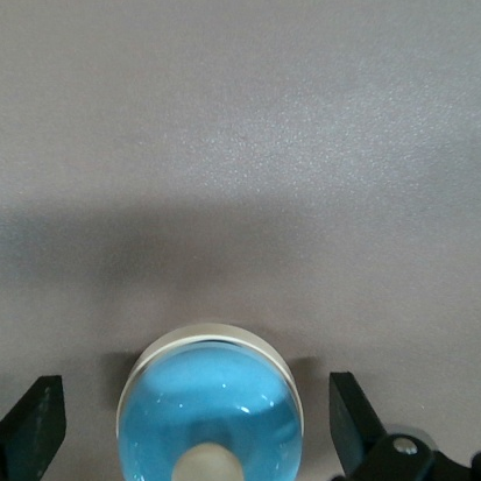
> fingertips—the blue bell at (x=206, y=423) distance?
~35 millimetres
